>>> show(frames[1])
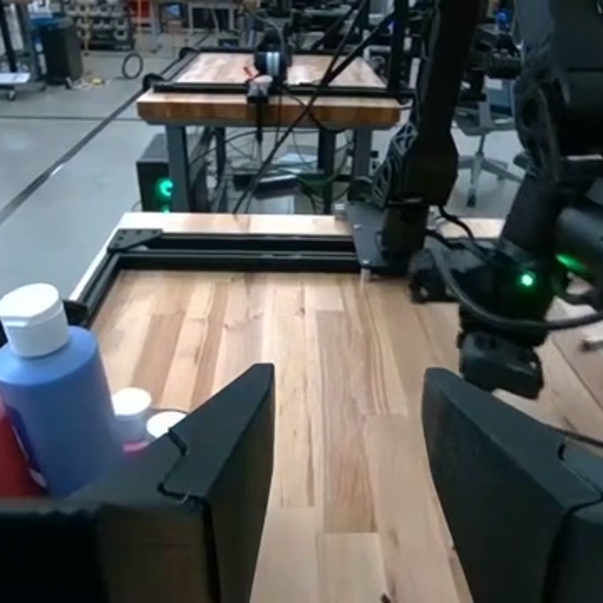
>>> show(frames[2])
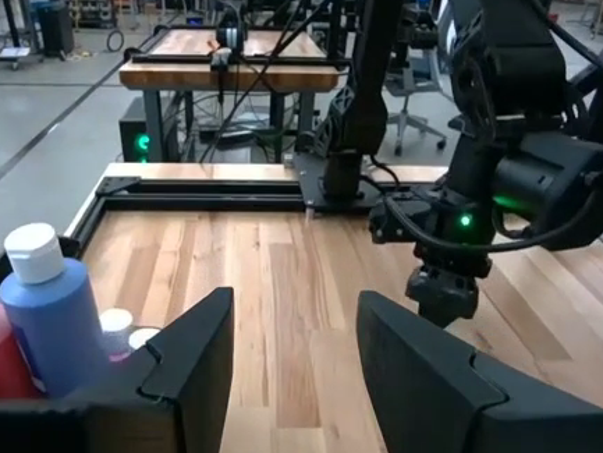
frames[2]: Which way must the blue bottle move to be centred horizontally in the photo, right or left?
right
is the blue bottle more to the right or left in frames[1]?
left
